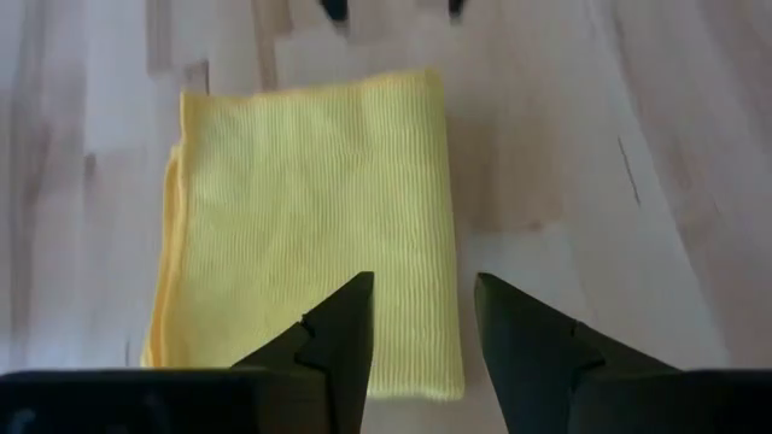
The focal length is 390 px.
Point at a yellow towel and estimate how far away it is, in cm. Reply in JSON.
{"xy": [306, 188], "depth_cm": 19.2}
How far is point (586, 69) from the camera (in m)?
0.19
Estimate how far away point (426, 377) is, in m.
0.16
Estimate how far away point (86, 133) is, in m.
0.24
